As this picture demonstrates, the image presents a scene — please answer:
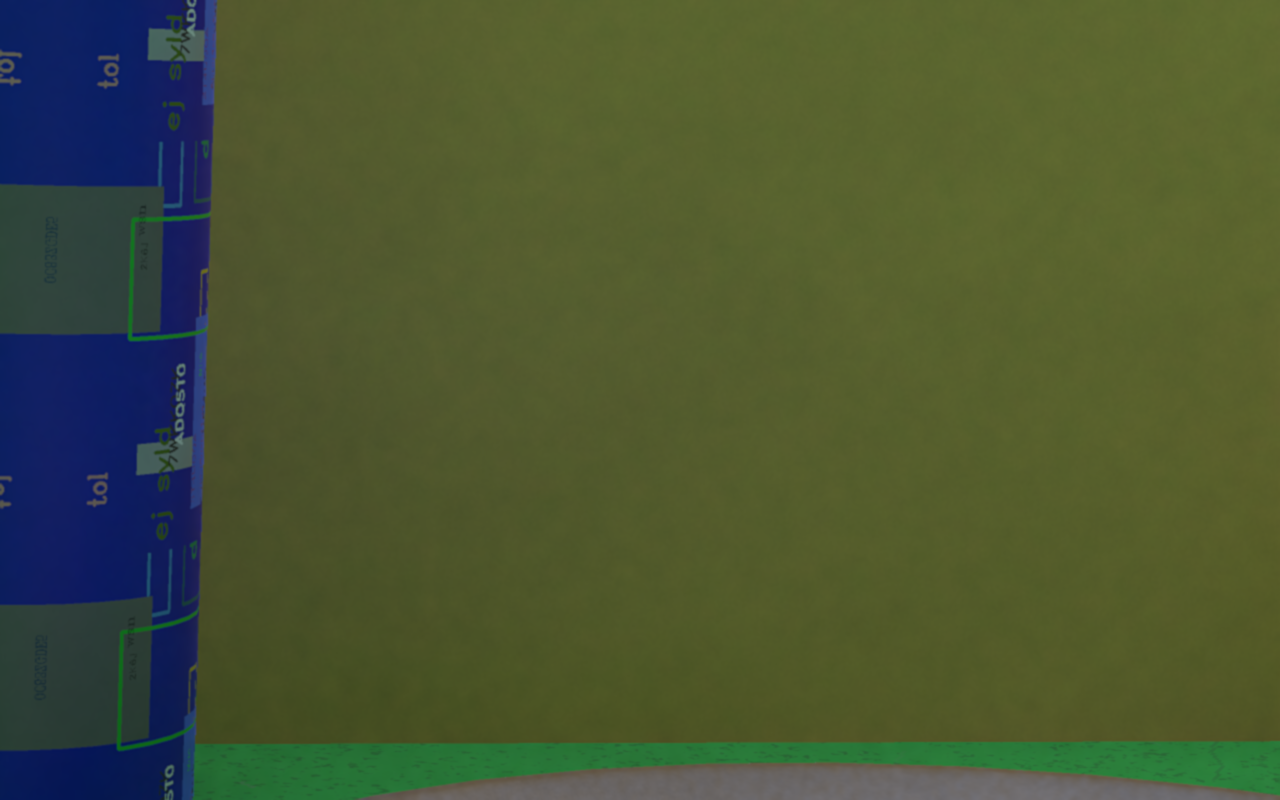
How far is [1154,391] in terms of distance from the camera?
1.854 ft

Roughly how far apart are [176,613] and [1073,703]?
0.17m

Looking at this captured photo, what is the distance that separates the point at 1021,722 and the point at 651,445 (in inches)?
2.99

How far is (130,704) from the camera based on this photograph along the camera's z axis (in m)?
0.46

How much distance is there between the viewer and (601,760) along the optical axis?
539 mm

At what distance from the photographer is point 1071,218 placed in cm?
55.9

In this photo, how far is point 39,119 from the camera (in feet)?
1.45

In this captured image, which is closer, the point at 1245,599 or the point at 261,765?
the point at 261,765

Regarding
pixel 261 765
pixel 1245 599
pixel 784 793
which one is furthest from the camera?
pixel 1245 599

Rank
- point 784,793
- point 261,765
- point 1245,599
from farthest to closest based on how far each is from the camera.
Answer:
point 1245,599, point 261,765, point 784,793

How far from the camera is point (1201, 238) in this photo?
1.851 feet

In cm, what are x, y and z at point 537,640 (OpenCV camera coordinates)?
(-1.6, 3.7, 54.8)

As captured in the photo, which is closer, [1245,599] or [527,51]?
[527,51]

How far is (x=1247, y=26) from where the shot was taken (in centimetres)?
56.2

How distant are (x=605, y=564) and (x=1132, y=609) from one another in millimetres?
87

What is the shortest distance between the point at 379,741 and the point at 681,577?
53 mm

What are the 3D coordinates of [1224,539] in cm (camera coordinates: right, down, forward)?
(9.4, 2.2, 57.1)

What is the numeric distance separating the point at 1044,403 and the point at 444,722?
0.351 ft

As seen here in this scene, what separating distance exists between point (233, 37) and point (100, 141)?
86 millimetres

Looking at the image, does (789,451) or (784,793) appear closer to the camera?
(784,793)

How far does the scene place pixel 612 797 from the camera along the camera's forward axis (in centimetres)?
43.2

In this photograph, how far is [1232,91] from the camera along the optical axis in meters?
0.56

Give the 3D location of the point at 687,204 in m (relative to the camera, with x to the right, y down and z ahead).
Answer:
(0.007, -0.030, 0.545)
